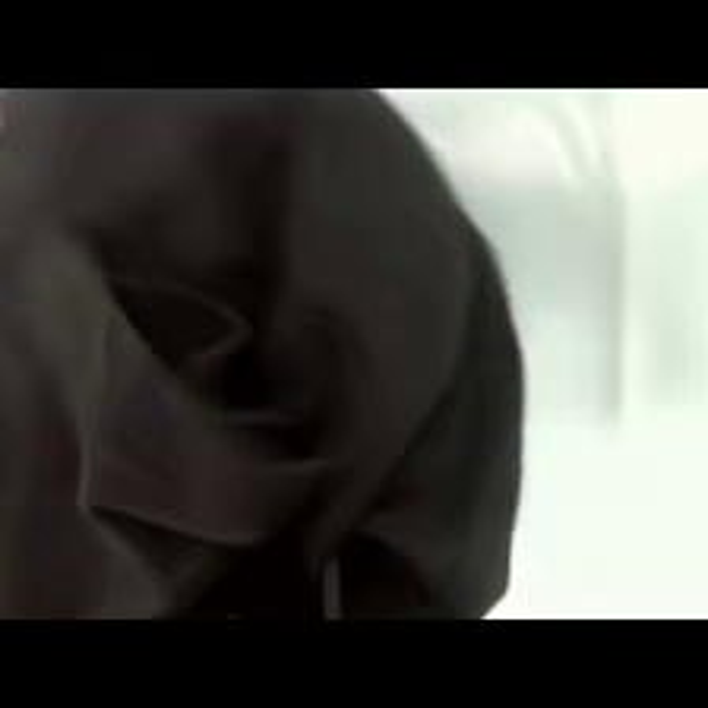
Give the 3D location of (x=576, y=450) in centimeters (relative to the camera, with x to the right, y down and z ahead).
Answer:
(7.6, 1.6, 20.5)

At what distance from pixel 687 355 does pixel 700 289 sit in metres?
0.02

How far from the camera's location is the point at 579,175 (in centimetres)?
18.0

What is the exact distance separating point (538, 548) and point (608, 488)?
0.106 ft

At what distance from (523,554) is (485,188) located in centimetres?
11.3

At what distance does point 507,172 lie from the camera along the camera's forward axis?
19.2cm

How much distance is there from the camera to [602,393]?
0.635ft

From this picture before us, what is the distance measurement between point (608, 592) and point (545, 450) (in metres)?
0.05

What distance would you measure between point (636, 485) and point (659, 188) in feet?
0.26

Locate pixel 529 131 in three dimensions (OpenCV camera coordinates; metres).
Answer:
(0.057, -0.067, 0.185)

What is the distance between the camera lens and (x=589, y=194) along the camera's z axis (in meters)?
0.18

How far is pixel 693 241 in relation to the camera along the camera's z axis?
0.551 ft

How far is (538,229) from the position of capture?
0.19 m

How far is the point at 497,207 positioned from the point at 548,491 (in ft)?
0.28

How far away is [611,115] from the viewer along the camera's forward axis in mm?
172

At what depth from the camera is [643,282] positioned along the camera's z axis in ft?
0.58

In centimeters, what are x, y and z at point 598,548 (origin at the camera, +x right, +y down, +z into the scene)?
(8.5, 4.5, 21.2)

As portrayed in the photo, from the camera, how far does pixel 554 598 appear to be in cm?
22.7
